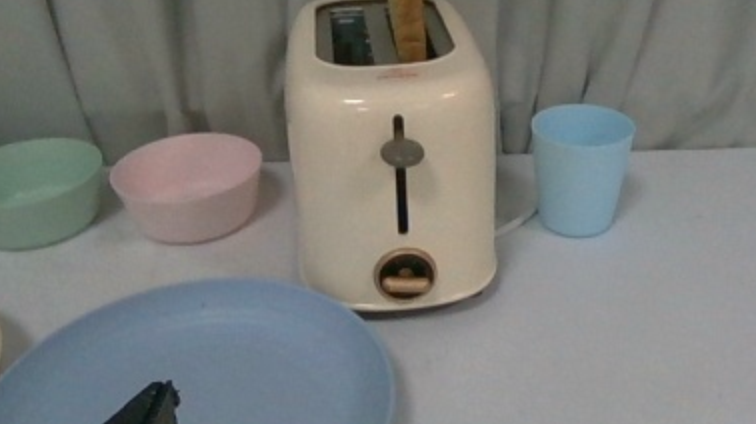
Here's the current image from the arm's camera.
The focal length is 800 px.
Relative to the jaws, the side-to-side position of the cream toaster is 1.6 centimeters to the left.
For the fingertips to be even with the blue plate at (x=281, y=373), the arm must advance 29.4 centimeters.
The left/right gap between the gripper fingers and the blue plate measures 8.5 centimeters to the left.
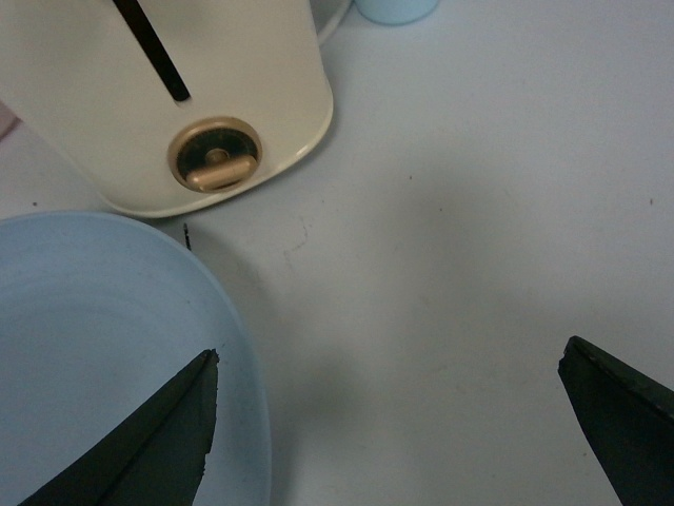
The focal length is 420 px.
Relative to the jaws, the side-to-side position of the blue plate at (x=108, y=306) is 11.6 centimeters to the left.
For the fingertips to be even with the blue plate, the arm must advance 8.2 centimeters.
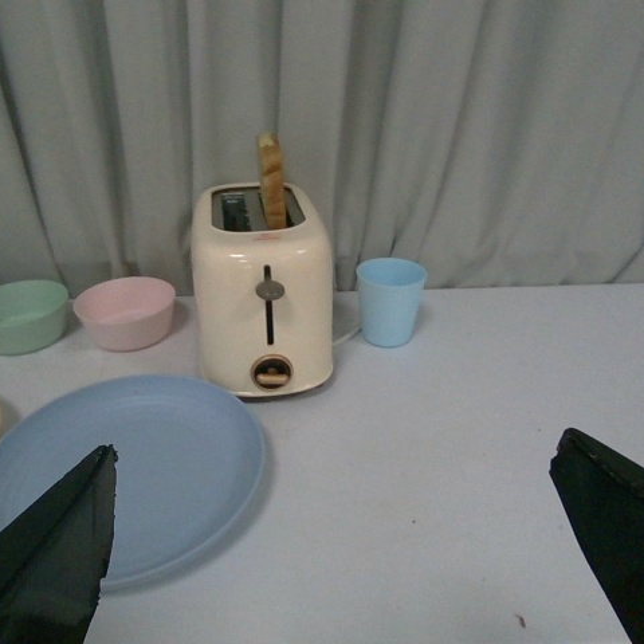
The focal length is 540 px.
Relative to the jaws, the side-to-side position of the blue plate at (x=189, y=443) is 8.0 centimeters to the left.
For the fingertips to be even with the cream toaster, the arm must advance 34.3 centimeters.
